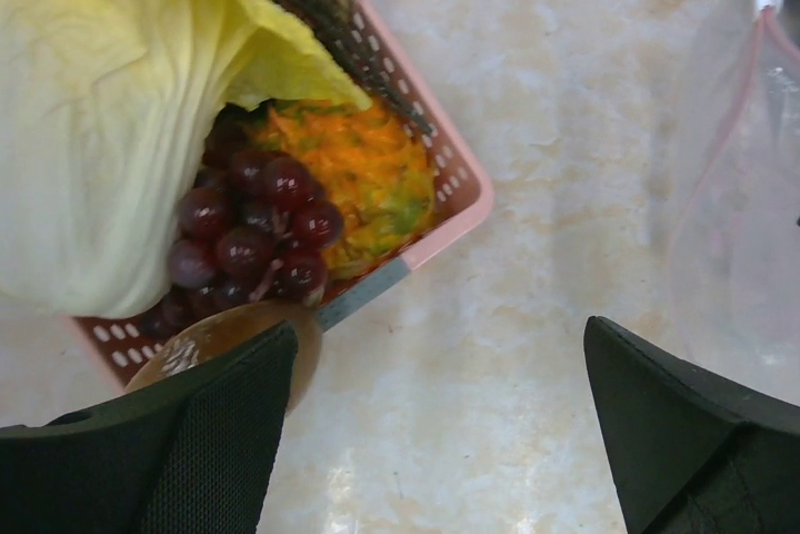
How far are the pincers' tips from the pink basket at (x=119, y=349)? 17.5 cm in a straight line.
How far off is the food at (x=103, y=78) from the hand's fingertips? About 14.4 cm.
